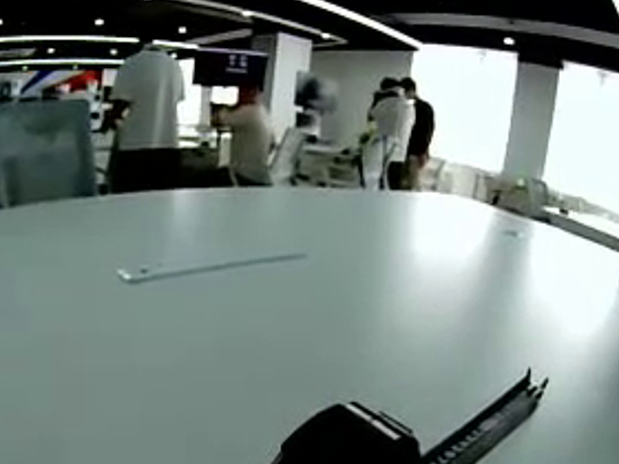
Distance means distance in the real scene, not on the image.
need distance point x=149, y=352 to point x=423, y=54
around 689.4cm
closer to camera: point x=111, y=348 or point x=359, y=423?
point x=359, y=423
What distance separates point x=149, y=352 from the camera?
around 38.0cm
